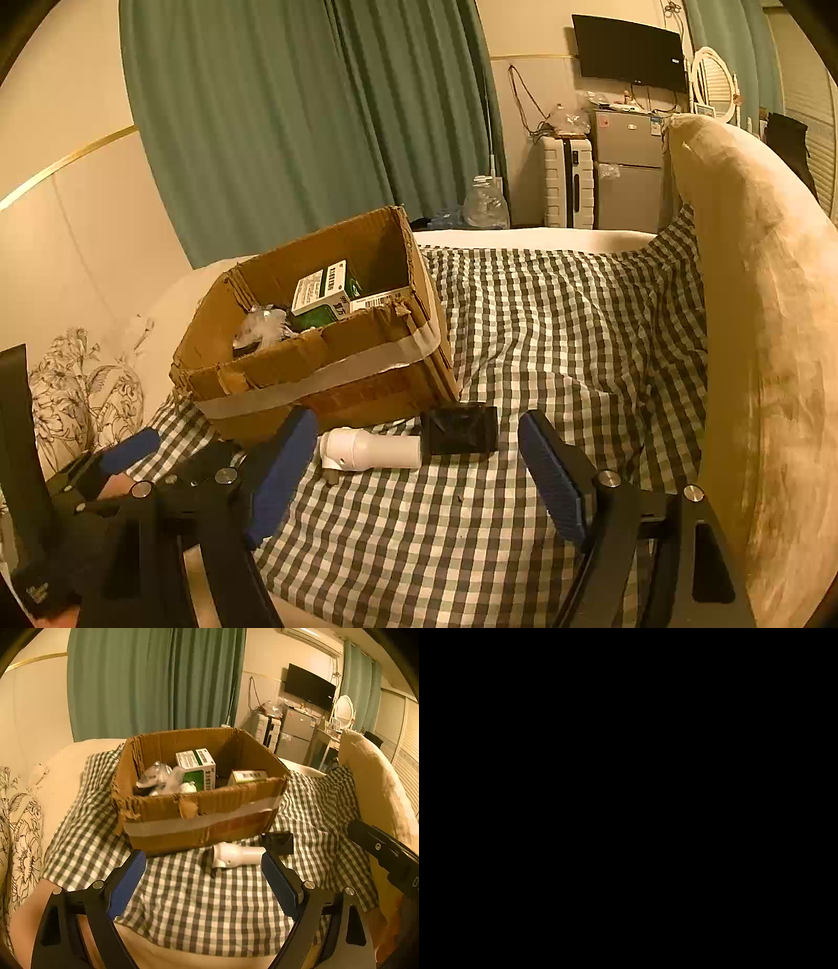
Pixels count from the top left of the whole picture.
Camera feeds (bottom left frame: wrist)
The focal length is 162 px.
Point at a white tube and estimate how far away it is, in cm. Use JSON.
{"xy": [235, 857], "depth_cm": 25.8}
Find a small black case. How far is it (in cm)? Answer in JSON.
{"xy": [277, 842], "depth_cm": 27.9}
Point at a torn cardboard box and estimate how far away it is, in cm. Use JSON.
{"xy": [198, 811], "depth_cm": 19.9}
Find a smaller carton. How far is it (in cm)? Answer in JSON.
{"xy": [249, 775], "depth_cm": 28.7}
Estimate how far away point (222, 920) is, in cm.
20.1
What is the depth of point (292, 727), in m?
1.420
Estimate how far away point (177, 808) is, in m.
0.189
